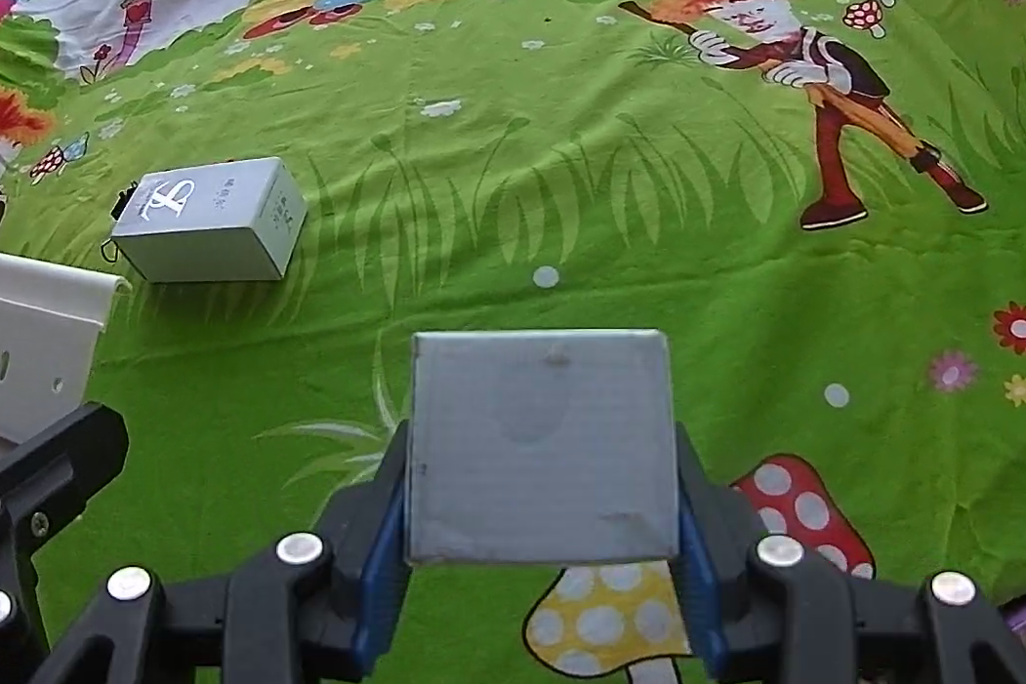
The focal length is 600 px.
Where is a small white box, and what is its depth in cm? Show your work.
Location: (542, 439)
Opposite edges: (409, 447), (675, 447)
Apparent span = 675 − 409 = 266 px
Actual span ≈ 4.3 cm
Distance = focal length × actual span / apparent span = 600 × 4.3 / 266 = 9.7 cm
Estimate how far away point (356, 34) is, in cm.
36.7
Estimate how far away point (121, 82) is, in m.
0.381
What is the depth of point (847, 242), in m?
0.239
